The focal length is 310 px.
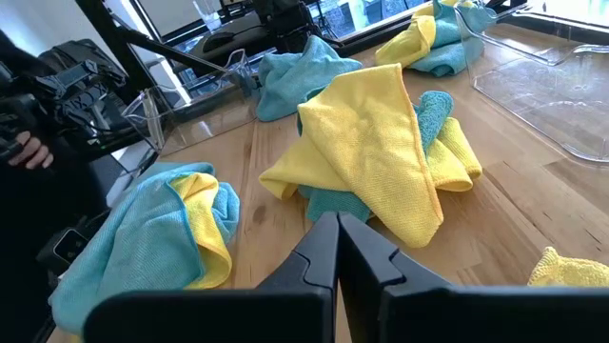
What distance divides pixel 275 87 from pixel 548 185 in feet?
1.450

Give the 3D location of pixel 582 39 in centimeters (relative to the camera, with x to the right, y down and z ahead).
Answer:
(36.9, -18.1, 41.7)

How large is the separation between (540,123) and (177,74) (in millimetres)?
712

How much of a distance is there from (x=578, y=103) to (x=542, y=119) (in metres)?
0.042

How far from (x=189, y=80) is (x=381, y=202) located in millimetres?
637

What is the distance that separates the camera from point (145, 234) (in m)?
0.293

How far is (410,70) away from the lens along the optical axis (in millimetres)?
534

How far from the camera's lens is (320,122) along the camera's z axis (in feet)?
1.077

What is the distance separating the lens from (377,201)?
25.2 centimetres

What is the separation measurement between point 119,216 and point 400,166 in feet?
1.007

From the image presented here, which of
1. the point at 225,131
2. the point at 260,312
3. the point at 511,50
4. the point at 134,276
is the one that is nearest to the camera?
the point at 260,312

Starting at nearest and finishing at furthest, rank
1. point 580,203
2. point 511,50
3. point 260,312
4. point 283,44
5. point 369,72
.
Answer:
1. point 260,312
2. point 580,203
3. point 369,72
4. point 511,50
5. point 283,44

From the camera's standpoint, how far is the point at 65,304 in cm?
28.4

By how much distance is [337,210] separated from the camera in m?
0.299

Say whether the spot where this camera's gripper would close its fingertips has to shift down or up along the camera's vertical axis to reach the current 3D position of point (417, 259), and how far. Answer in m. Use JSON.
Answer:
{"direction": "down", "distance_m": 0.053}

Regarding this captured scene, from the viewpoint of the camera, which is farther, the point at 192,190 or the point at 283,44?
the point at 283,44

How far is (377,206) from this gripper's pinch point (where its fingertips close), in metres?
0.148

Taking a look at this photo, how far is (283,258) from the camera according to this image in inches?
12.11

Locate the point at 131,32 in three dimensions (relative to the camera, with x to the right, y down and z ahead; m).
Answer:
(-0.374, -0.291, 0.637)

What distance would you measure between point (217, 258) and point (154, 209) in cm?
8.2

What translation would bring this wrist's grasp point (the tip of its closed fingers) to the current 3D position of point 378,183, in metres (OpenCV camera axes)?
(0.045, -0.010, 0.148)

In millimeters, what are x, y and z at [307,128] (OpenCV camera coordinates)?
(-4, -48, 337)

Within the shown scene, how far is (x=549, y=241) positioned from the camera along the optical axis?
22.7cm

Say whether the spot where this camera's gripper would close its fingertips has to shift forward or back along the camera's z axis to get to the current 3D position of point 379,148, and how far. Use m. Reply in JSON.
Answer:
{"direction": "forward", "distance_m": 0.169}

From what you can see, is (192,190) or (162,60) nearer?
(192,190)

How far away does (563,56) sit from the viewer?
0.405 metres

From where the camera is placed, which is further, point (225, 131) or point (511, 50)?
point (225, 131)
